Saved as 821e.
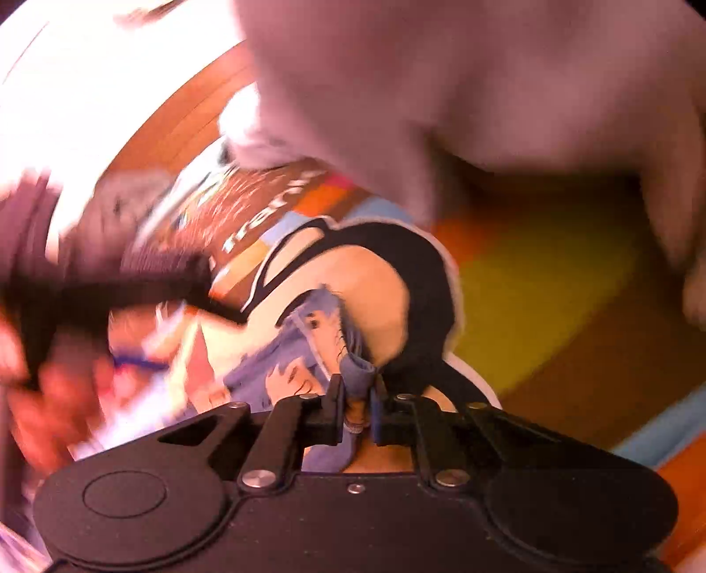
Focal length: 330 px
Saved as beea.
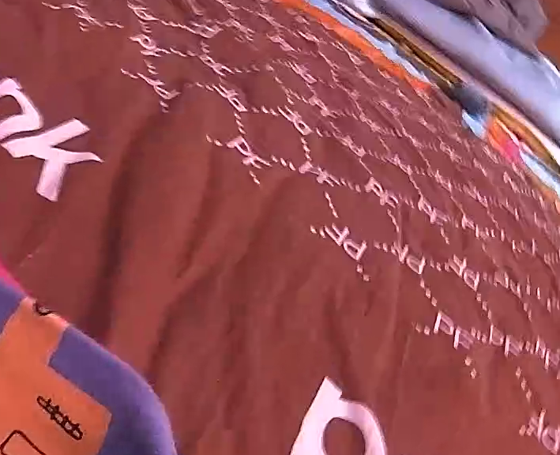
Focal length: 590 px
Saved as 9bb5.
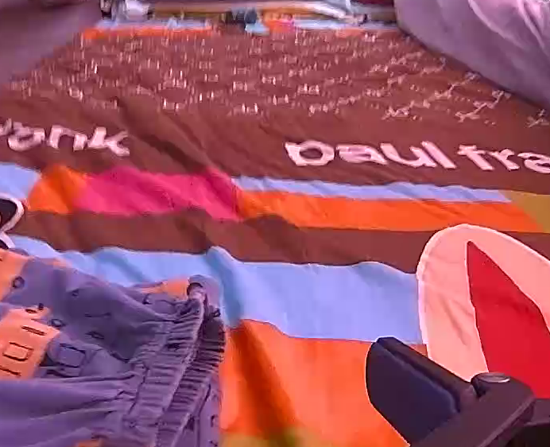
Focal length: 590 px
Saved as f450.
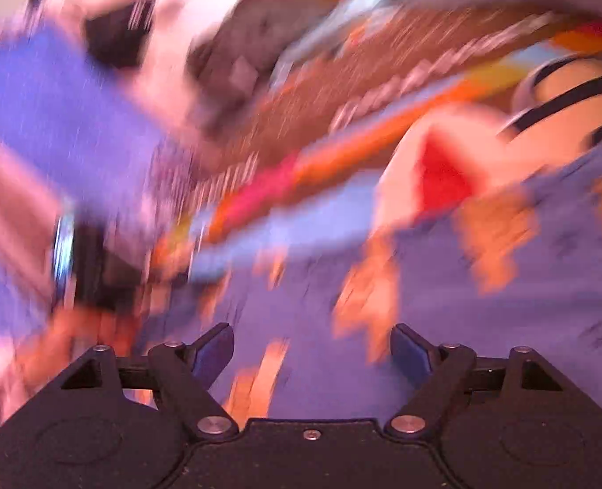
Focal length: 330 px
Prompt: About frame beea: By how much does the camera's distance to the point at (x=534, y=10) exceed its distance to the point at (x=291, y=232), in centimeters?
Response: 88.3 cm

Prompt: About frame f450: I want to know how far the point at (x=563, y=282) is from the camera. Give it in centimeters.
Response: 12.0 cm

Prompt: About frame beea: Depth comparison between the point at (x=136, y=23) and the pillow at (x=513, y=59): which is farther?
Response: the pillow at (x=513, y=59)

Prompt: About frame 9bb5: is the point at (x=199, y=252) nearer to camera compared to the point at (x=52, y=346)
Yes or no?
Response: no

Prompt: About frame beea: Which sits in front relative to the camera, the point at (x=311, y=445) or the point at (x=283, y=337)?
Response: the point at (x=311, y=445)

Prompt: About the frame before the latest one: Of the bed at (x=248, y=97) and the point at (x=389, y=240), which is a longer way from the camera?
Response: the bed at (x=248, y=97)

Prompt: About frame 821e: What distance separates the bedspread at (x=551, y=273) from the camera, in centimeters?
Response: 15.4 cm

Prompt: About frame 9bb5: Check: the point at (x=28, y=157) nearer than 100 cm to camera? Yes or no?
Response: yes

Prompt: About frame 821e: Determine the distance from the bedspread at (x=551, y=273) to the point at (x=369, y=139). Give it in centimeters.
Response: 11.6 cm

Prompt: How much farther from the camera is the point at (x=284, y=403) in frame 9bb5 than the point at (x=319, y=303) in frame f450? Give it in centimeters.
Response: 5.9 cm

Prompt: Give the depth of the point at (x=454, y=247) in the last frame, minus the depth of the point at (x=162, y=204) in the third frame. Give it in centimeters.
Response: -32.8 cm

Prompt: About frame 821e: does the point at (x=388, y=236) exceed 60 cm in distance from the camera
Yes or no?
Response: no

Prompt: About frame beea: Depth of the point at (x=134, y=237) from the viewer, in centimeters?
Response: 30.6 cm

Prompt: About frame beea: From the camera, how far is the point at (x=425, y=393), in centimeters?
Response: 33.7 cm

